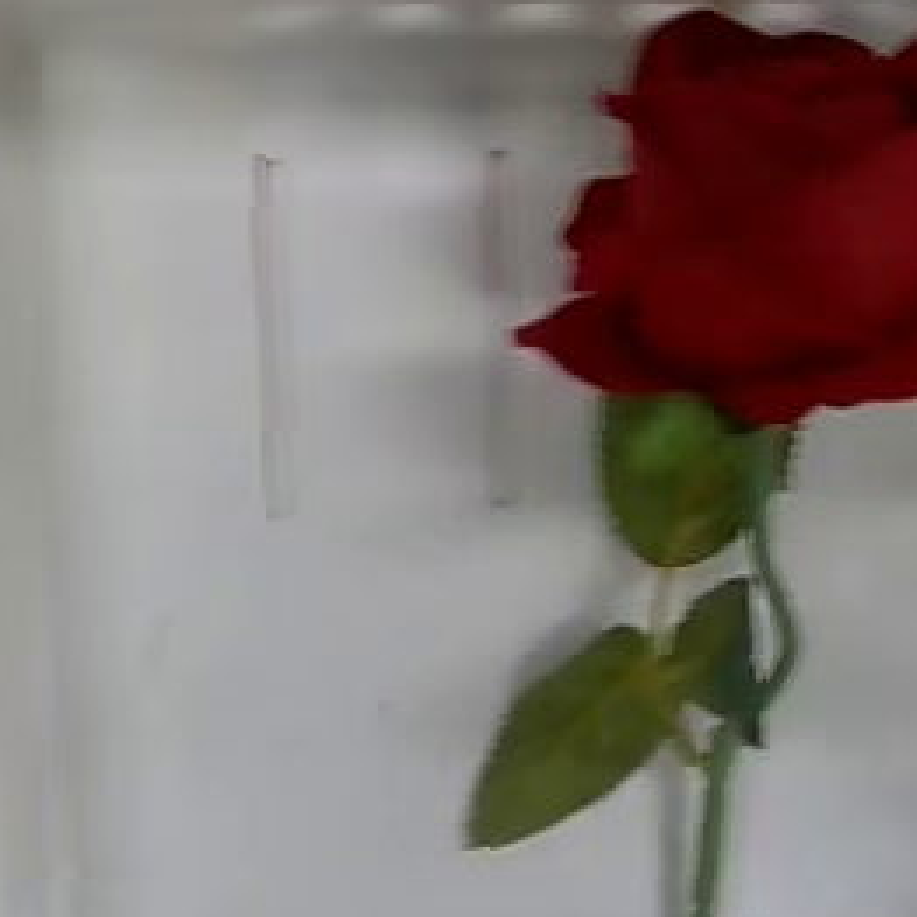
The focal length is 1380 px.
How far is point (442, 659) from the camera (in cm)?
29.5
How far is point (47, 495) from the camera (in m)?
0.29
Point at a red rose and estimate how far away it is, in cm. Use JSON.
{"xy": [757, 225], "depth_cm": 22.4}
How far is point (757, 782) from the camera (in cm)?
30.5
